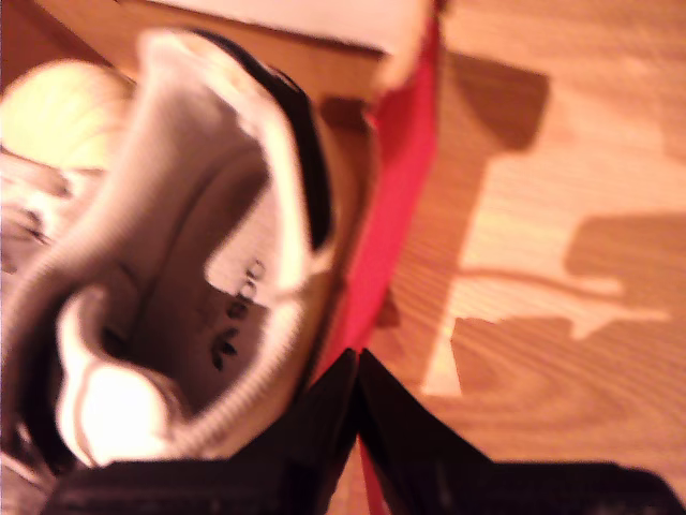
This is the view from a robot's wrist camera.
Q: How far back from the lens is the white shoe seen at (x=181, y=268)?
A: approximately 19.6 centimetres
Q: Which one is deeper in the image, the point at (x=386, y=379) or the point at (x=614, y=217)?
A: the point at (x=614, y=217)
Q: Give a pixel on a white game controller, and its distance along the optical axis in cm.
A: I can't find the white game controller in this picture.
